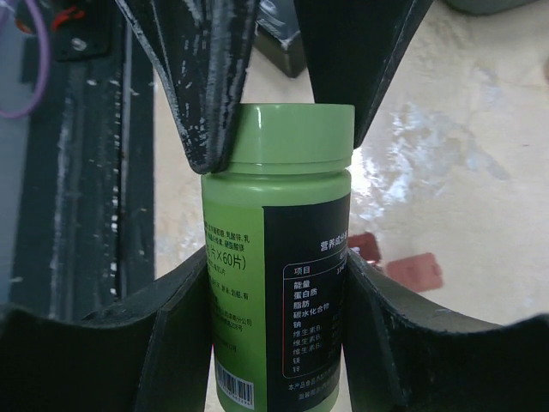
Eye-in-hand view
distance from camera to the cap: 8.6 centimeters.
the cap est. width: 1.8 centimeters.
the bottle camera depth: 9.1 centimeters.
